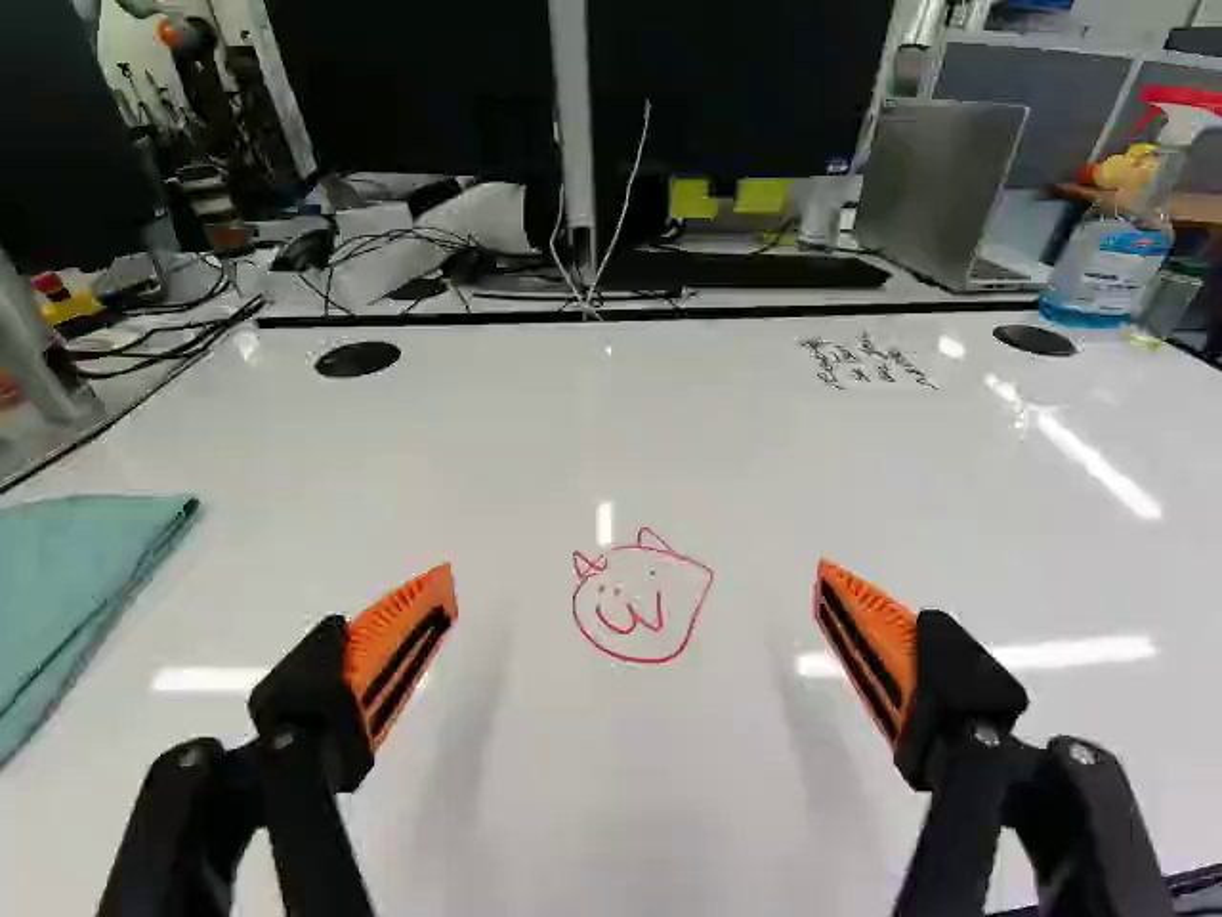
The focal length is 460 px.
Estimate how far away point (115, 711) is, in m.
0.222
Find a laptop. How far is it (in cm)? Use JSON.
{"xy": [944, 190], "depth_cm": 65.9}
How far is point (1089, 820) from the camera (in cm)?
8.5
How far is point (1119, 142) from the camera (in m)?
2.355
